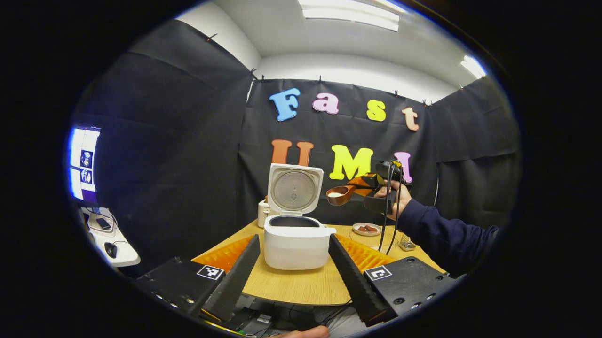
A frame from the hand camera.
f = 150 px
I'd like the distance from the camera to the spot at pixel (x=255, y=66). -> around 165.3 centimeters
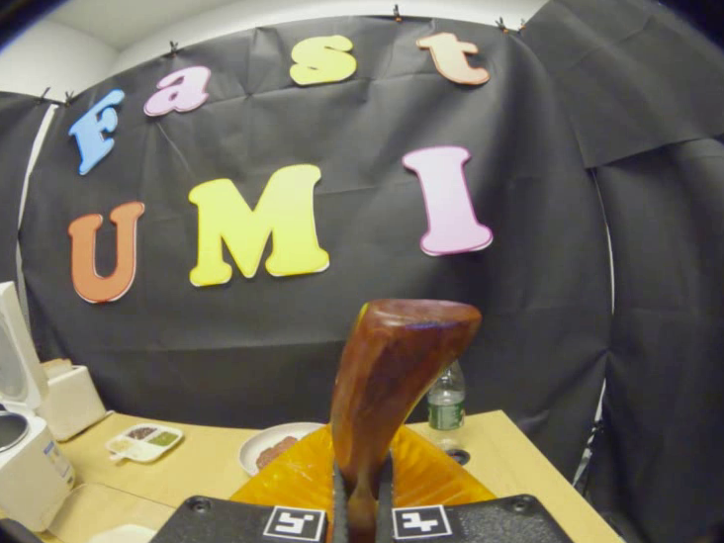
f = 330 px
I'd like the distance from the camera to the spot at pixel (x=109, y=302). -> around 66.4 centimeters
